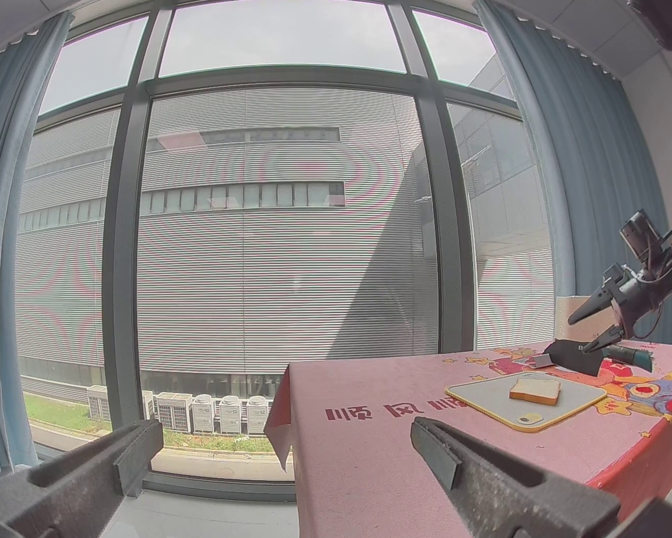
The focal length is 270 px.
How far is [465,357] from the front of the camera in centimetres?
68.9

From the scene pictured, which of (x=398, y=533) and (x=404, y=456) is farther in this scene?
(x=404, y=456)

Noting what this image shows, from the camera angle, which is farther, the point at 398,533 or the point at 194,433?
the point at 194,433

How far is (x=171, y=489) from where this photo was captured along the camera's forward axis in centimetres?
67.0

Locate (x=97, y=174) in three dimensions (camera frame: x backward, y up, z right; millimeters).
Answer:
(-852, 444, -995)

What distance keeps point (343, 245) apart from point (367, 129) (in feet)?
1.86

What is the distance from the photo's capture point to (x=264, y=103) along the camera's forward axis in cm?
110.7

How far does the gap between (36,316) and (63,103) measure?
1.10 m

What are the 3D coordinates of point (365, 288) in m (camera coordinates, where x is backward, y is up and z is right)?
(-1.116, -0.079, 0.120)

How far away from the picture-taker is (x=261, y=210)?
104.7cm

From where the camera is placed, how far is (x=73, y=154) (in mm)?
824

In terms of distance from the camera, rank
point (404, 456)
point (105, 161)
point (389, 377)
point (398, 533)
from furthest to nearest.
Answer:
point (105, 161) → point (389, 377) → point (404, 456) → point (398, 533)

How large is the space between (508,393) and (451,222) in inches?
32.04

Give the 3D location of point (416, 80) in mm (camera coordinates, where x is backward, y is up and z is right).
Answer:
(-1237, 947, 439)

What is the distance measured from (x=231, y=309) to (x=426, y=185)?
1.02m

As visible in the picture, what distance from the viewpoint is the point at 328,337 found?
106.0cm

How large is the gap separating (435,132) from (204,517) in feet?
5.79

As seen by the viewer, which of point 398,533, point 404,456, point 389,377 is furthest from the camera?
point 389,377

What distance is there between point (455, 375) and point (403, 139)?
1091 mm

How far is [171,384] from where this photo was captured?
880mm

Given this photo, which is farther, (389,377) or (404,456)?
(389,377)

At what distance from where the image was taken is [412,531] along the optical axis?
14.4cm

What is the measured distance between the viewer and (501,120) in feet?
4.40
